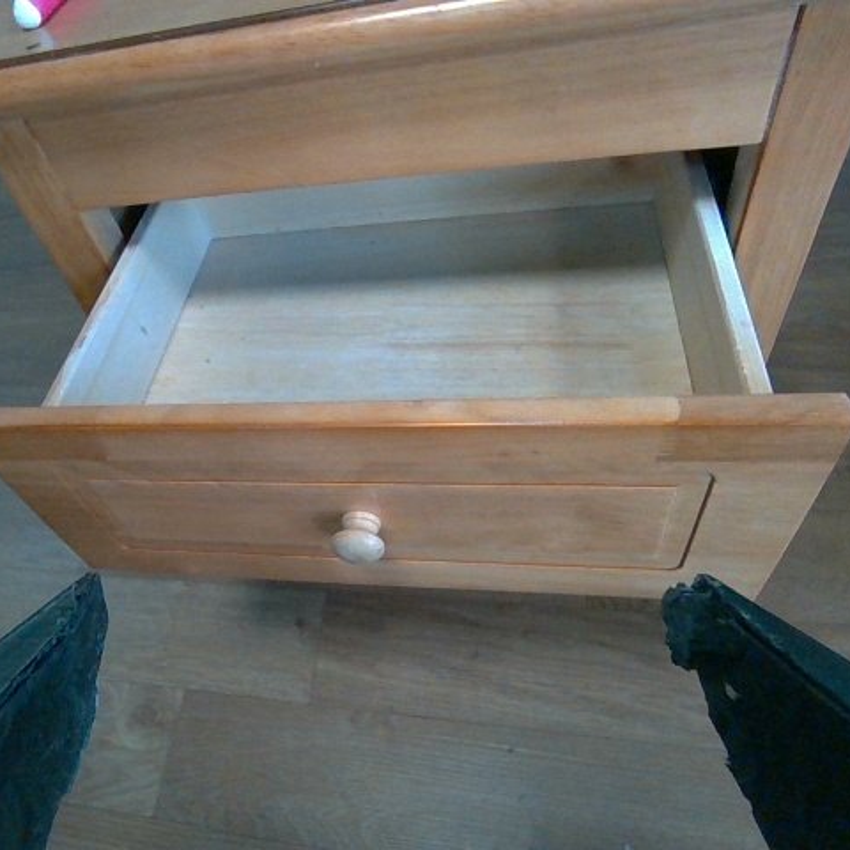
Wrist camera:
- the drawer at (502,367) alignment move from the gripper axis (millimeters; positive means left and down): [-98, 108]
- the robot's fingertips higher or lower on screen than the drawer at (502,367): lower
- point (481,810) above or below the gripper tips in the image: below
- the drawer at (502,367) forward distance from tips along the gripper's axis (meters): 0.31
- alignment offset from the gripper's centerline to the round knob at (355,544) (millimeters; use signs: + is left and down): [-6, 133]
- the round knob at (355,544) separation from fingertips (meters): 0.22
